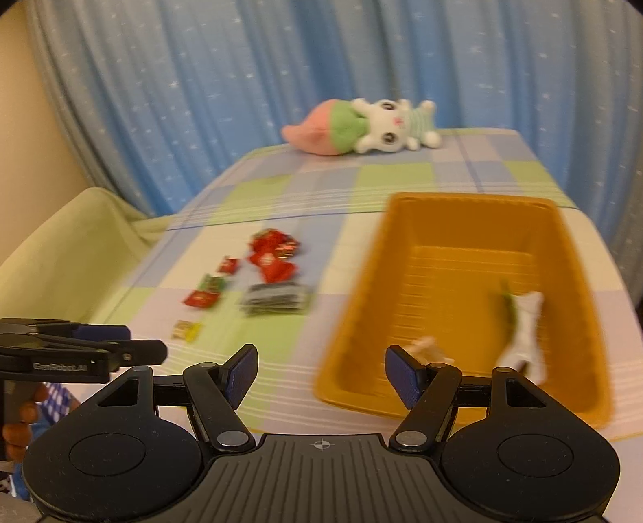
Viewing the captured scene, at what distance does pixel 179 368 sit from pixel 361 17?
0.836 meters

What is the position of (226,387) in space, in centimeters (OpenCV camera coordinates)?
(-3.1, 4.1, 9.1)

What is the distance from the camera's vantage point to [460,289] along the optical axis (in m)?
0.309

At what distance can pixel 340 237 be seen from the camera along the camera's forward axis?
440mm

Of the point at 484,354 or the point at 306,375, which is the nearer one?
the point at 484,354

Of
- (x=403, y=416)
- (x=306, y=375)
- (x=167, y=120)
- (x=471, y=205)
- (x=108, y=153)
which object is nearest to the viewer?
(x=403, y=416)

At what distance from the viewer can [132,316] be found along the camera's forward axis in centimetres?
42.7

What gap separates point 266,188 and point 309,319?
397 millimetres

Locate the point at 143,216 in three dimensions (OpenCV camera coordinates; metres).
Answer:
(-0.883, -0.236, 1.321)

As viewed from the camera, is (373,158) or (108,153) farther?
(108,153)

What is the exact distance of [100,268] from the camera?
113.3 cm

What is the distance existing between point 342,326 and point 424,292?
0.129 m

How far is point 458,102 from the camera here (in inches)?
27.85

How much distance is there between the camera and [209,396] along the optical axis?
72 millimetres

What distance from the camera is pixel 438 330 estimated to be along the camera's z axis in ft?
0.915

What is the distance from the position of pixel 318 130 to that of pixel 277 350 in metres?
0.489

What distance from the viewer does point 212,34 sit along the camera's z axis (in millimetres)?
722

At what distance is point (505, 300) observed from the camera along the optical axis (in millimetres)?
280

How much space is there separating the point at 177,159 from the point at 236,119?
396 millimetres

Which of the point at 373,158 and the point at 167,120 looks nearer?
the point at 373,158

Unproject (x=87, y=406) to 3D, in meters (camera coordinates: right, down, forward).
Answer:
(-0.060, 0.036, 0.054)

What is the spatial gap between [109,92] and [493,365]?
1.516 m

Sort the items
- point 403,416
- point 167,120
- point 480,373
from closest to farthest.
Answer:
point 403,416 → point 480,373 → point 167,120
